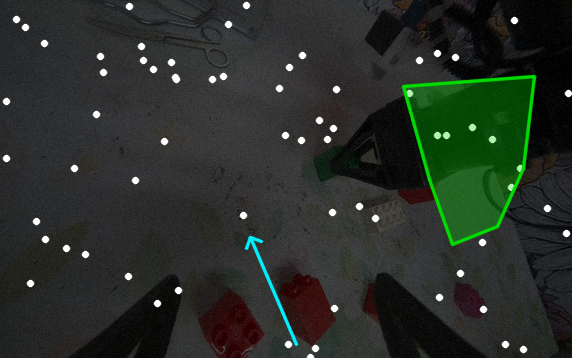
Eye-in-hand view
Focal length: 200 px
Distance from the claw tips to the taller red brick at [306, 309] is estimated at 11 cm.
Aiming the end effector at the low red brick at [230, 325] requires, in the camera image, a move down.
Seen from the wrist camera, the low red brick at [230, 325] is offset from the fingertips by 4 cm left.
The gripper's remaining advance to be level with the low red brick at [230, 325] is 2 cm.
